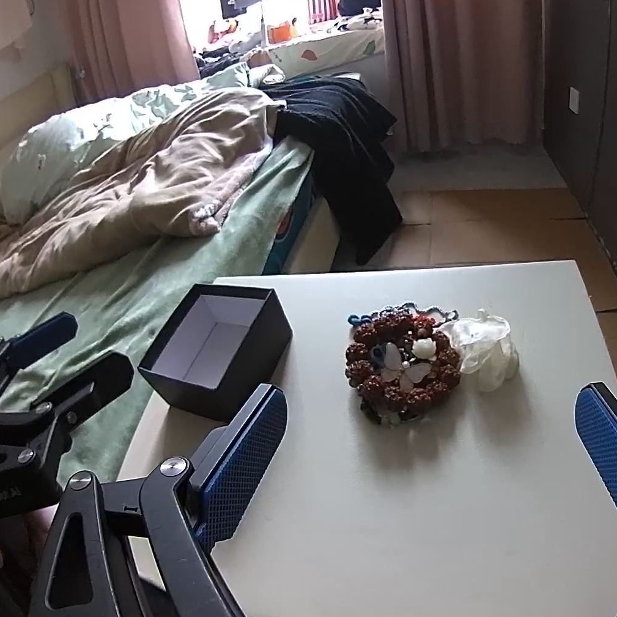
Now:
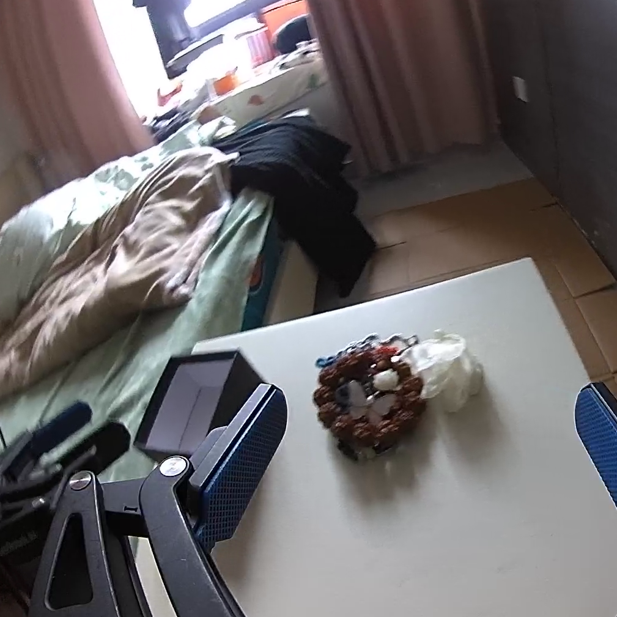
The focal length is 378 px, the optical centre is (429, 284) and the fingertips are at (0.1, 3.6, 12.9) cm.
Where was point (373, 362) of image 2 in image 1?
[411, 329]
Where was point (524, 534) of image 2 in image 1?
[539, 523]
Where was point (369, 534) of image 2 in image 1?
[382, 504]
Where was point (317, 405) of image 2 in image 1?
[348, 361]
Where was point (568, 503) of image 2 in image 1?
[585, 499]
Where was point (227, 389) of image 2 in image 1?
[253, 329]
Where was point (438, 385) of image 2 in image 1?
[478, 363]
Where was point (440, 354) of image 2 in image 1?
[483, 333]
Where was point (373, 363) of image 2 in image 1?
[411, 330]
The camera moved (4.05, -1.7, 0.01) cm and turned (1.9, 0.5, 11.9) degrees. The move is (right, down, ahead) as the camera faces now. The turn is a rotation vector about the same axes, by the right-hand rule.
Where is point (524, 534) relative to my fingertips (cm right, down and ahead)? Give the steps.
Match in image 1: (539, 523)
Lens distortion: too large to triangulate
Depth ≈ 20.0 cm
Right of the camera ≈ 6.2 cm
Down from the camera ≈ 16.2 cm
From the fingertips = (right, down, depth) - fingertips = (6.2, 16.2, 20.0) - (0.1, 3.6, 12.9) = (6.1, 12.6, 7.1) cm
Between the fingers? no
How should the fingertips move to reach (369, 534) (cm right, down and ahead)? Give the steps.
Match in image 1: (382, 504)
Lens distortion: too large to triangulate
Depth ≈ 22.4 cm
Right of the camera ≈ -4.3 cm
Down from the camera ≈ 17.9 cm
From the fingertips = (right, down, depth) - fingertips = (-4.3, 17.9, 22.4) - (0.1, 3.6, 12.9) = (-4.4, 14.3, 9.5) cm
Between the fingers? no
